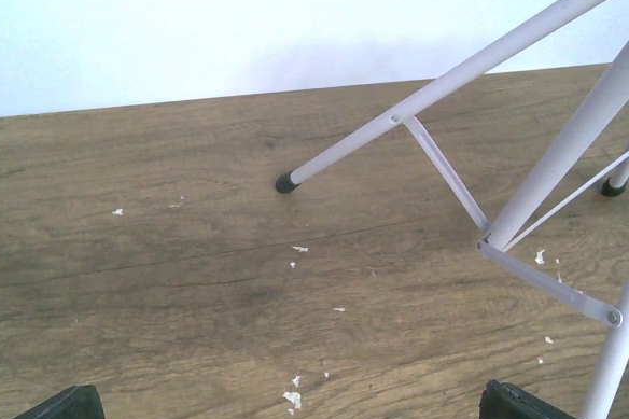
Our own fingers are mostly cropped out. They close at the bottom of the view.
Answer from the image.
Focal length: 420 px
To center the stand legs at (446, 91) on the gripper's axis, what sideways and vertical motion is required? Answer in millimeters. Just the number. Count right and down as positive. [103, -54]
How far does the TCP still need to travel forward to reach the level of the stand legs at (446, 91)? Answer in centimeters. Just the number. 22.5
